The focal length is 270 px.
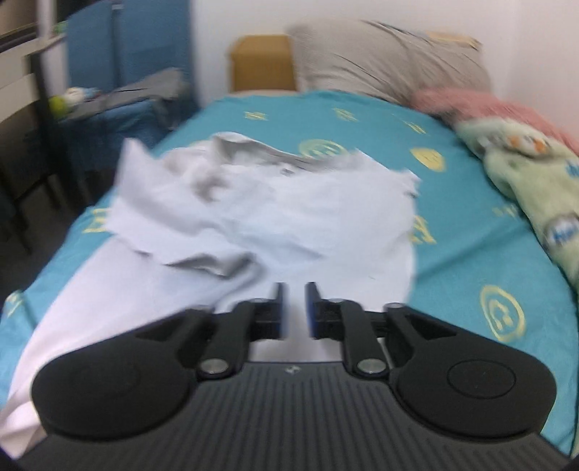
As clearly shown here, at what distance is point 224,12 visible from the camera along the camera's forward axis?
2.493ft

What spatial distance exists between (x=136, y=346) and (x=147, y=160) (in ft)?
0.781

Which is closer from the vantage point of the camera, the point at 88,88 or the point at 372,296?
the point at 372,296

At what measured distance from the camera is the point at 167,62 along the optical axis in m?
0.865

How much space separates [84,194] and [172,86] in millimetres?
464

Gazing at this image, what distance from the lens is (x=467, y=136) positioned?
17.82 inches

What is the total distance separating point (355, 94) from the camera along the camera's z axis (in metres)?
0.626

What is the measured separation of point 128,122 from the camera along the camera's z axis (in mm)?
662

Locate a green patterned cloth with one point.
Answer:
(528,170)

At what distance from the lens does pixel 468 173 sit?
0.418 m

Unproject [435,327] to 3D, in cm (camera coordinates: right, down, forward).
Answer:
(4.5, 3.3, 7.3)

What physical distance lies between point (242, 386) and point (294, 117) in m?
0.554

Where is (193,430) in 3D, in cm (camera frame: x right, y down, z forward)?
(-1.9, 3.9, 3.7)

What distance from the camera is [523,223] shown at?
30.5 cm

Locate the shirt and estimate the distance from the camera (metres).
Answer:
[275, 214], 0.260 metres

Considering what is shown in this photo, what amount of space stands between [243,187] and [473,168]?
435 mm

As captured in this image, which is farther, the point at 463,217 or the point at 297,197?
the point at 463,217

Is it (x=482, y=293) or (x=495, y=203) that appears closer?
(x=482, y=293)

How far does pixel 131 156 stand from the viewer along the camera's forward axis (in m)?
0.241
